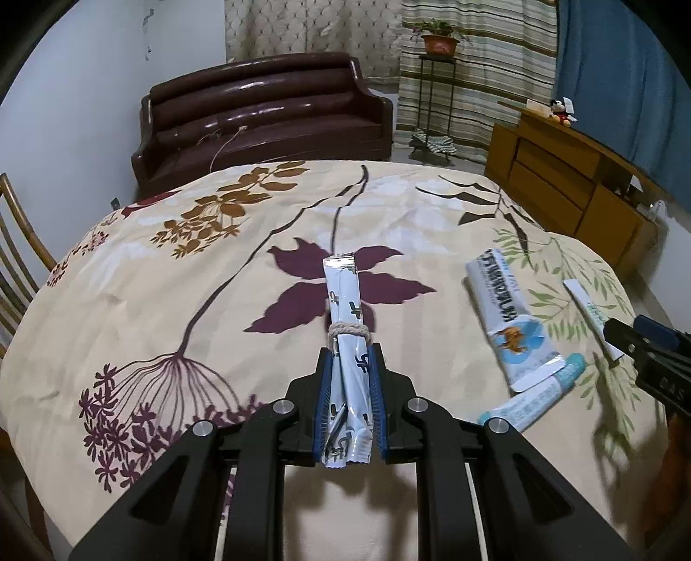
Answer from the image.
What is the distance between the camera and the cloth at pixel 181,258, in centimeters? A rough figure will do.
22 centimeters
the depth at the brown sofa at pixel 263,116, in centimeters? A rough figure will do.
168 centimeters
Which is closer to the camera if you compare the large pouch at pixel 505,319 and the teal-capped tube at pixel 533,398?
the teal-capped tube
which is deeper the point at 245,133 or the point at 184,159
the point at 245,133
